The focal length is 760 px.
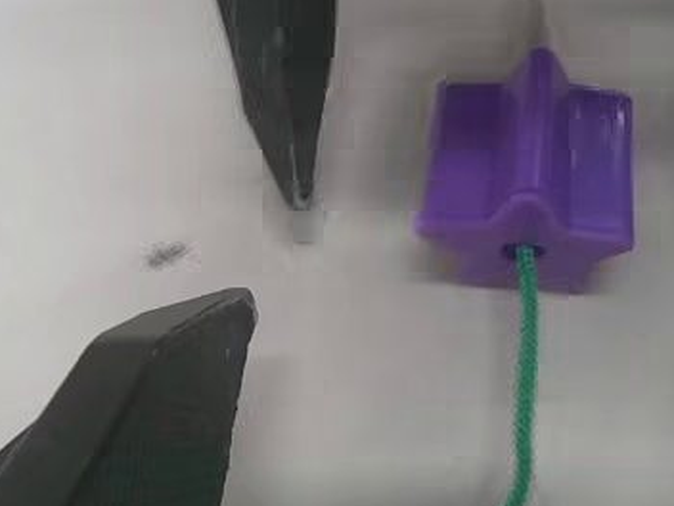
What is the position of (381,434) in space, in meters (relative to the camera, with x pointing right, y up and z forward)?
(0.007, -0.027, 0.111)

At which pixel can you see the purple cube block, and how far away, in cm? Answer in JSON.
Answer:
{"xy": [527, 183], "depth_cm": 9.9}

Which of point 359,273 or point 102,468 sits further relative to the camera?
point 359,273

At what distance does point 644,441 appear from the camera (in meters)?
0.103

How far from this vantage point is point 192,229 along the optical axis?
0.434 ft

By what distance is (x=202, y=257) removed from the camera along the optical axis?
12.9 cm

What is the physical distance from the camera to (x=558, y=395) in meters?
0.109

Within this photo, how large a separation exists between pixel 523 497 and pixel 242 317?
46 mm

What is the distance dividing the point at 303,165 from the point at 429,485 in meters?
0.050

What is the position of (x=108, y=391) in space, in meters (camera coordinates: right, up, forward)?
(-0.020, -0.013, 0.072)

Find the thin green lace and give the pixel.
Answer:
(525, 439)

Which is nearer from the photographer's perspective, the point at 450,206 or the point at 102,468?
the point at 102,468

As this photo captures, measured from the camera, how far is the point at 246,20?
107mm

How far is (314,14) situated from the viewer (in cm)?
11.1

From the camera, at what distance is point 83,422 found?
6.9cm

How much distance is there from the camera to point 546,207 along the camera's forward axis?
9.8 cm

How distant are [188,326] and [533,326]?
0.173ft
